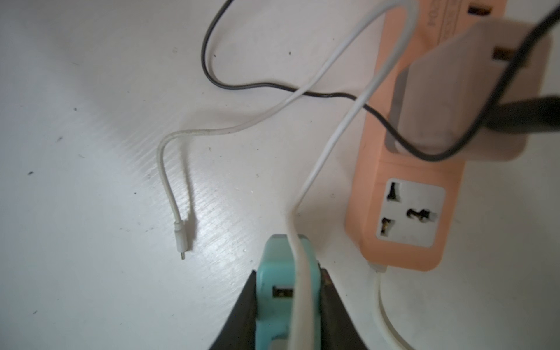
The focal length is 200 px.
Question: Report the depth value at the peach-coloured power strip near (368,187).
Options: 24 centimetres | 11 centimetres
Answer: 11 centimetres

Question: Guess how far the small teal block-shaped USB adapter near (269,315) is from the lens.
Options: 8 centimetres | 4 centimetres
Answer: 8 centimetres

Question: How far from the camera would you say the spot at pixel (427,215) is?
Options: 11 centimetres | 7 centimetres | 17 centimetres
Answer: 11 centimetres

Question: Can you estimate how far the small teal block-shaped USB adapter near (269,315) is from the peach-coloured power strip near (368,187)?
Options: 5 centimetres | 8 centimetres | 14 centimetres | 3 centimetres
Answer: 8 centimetres

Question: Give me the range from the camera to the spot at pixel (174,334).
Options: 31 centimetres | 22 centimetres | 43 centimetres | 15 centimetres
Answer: 15 centimetres

